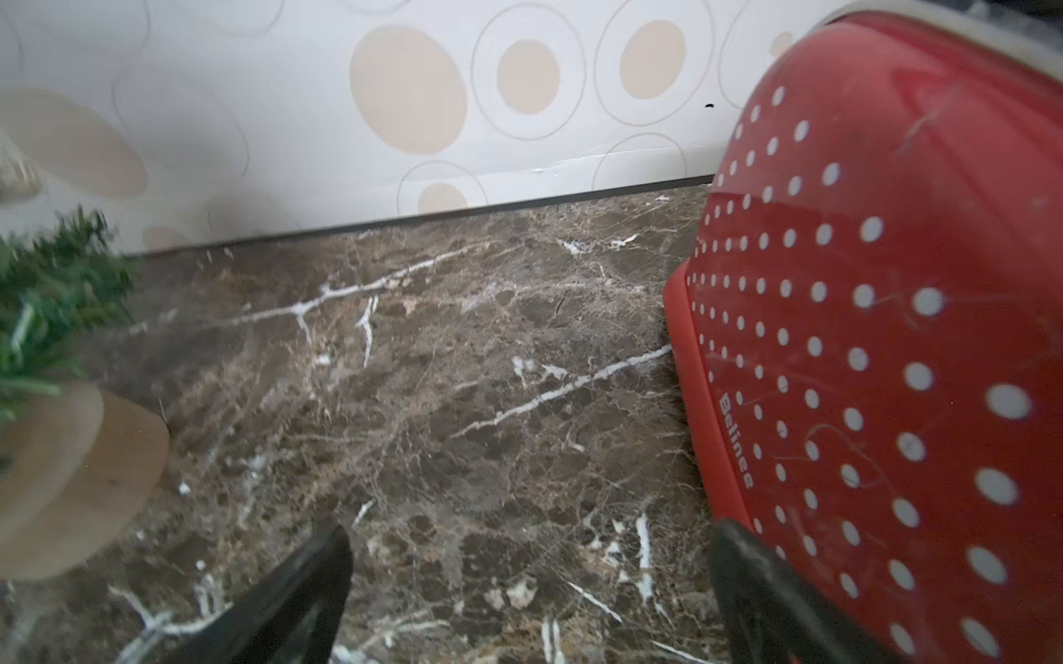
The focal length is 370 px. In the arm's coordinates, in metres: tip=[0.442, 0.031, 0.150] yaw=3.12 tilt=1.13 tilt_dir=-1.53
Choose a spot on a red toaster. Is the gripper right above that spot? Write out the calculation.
Red toaster: at (891, 344)
Spot straight below the gripper: (561, 594)
Gap right in the image: about 0.097 m
Gap up in the image: about 0.039 m
Image right, in the arm's axes = (cos(yaw), sin(yaw)) = (cos(3.12), sin(3.12)) = (-1.000, 0.022)
Image up, in the arm's axes = (-sin(yaw), cos(yaw)) = (-0.022, -1.000)
Move = gap right * image right + gap up * image up = 0.097 * (-1.000, 0.022) + 0.039 * (-0.022, -1.000) = (-0.098, -0.037) m
New position = tip + move = (0.442, 0.031) + (-0.098, -0.037) = (0.344, -0.006) m
Length of the move = sqrt((-0.098)^2 + (-0.037)^2) = 0.105 m
Lined up (within 0.02 m)? 0.105 >= 0.02, so no
